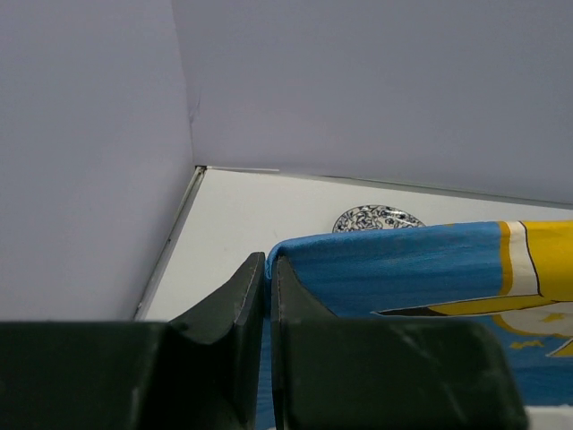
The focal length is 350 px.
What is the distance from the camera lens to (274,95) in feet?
2.45

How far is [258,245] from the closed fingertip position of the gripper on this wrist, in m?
0.55

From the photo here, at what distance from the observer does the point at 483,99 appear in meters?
0.70

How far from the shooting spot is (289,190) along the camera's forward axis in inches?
32.30

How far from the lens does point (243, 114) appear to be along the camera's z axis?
2.571ft

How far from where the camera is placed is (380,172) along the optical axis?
33.72 inches

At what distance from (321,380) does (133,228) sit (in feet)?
2.06

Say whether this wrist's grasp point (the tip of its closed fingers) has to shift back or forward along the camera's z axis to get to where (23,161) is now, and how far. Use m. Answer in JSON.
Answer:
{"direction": "forward", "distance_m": 0.201}

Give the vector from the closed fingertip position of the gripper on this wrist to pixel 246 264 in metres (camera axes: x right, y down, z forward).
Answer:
(-0.007, -0.001, -0.024)

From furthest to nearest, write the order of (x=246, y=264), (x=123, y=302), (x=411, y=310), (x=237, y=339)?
(x=123, y=302) > (x=411, y=310) > (x=246, y=264) > (x=237, y=339)

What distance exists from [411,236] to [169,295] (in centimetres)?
53.4

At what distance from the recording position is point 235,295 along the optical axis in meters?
0.10

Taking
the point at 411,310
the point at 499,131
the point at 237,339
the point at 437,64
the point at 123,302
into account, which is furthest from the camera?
the point at 499,131

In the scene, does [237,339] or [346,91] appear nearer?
[237,339]

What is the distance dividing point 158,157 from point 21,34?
33.8cm

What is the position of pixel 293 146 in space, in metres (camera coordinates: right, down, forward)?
(0.025, -0.175, 0.829)

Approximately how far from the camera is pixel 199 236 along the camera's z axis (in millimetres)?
709

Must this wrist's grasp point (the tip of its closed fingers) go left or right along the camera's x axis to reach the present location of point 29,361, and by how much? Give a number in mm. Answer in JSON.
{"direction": "left", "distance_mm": 18}

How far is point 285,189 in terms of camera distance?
823 millimetres

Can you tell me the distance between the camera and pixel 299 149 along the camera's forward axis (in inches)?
32.82

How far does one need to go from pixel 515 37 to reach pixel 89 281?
0.81 meters

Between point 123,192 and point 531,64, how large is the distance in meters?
0.77

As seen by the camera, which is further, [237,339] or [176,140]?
[176,140]

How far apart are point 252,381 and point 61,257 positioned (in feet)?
1.34

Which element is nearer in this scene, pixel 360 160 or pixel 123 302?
pixel 123 302

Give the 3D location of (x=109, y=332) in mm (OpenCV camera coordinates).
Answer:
(-17, 11, 34)

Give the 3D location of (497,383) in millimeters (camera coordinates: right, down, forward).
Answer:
(19, 15, 31)
